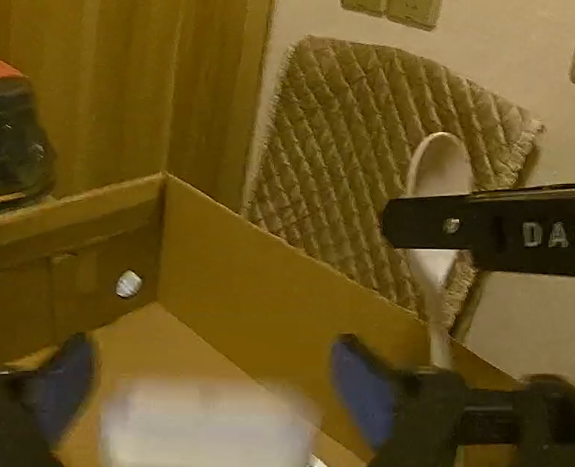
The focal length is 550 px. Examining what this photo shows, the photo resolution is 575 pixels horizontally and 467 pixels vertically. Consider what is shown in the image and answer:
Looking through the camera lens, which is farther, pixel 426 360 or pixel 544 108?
pixel 544 108

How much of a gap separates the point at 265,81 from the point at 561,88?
20.59 inches

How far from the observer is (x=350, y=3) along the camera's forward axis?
2.704 feet

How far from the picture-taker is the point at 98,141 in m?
0.767

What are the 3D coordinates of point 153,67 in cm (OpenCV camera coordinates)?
(-19.7, -24.8, 78.3)

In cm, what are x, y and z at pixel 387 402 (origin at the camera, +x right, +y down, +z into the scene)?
(2.1, 3.4, 10.7)

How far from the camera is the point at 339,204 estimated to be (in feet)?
2.800

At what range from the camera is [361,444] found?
1.250 ft

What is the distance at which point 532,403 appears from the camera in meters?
0.086

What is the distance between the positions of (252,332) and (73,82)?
1.536ft

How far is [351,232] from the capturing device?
84.8 cm

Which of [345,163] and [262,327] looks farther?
[345,163]

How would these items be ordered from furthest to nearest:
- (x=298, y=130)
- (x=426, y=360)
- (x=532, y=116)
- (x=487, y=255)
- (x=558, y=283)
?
(x=298, y=130) > (x=558, y=283) > (x=532, y=116) > (x=426, y=360) > (x=487, y=255)

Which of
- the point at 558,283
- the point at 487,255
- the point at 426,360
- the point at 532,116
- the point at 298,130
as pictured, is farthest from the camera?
the point at 298,130

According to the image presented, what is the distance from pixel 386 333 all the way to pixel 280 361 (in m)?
0.105

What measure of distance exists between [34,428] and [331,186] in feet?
2.605

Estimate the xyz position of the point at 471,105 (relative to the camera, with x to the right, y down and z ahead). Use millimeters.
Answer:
(246, -165, 694)

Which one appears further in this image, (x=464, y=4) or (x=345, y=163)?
(x=345, y=163)

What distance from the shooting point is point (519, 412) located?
0.281 ft

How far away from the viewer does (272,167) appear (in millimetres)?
917

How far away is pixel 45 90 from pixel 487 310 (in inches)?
28.11

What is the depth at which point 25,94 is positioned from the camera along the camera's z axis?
44.4 cm

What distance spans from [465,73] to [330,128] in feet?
0.733
